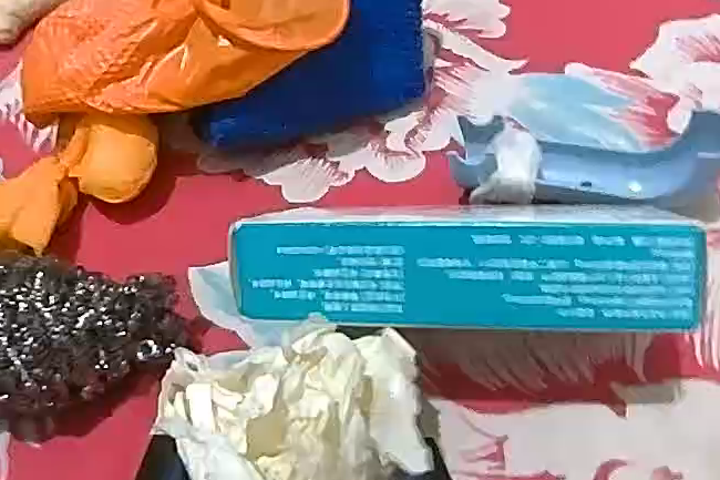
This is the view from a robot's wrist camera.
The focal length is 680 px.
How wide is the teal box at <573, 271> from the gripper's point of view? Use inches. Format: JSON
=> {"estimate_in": 0.8}
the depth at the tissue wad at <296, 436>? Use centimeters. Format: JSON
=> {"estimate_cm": 11.4}
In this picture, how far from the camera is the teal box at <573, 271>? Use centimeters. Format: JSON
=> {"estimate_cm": 11.1}
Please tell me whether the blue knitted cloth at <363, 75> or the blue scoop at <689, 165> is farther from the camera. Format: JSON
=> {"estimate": "blue knitted cloth"}
